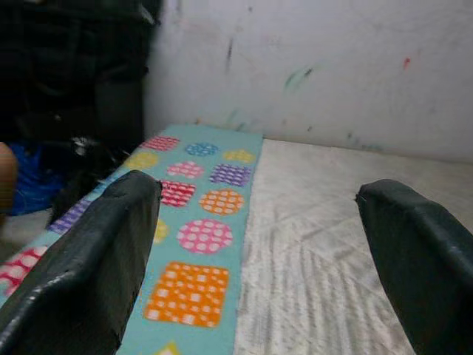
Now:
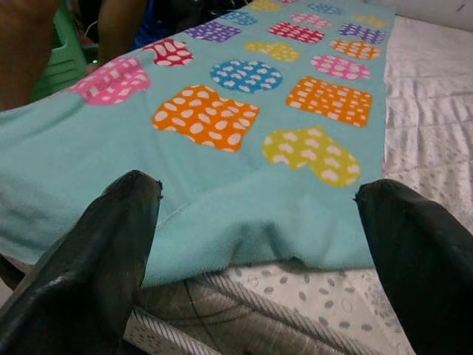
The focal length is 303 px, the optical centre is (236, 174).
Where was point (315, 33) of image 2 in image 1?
[187, 188]
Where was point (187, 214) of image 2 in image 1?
out of view
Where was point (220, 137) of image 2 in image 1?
out of view
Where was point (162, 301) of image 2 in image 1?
out of view
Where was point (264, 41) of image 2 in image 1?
hidden
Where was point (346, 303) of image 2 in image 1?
out of view
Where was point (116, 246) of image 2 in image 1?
on the gripper
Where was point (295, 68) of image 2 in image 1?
[161, 251]
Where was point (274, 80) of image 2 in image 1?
hidden
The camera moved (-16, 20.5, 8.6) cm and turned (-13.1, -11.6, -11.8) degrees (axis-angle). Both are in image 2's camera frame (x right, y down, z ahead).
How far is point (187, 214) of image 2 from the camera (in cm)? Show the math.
Match in image 1: out of view, so can't triangulate
Depth ≈ 26.6 cm
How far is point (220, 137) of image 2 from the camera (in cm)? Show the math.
Match in image 1: out of view, so can't triangulate
Depth ≈ 39.4 cm
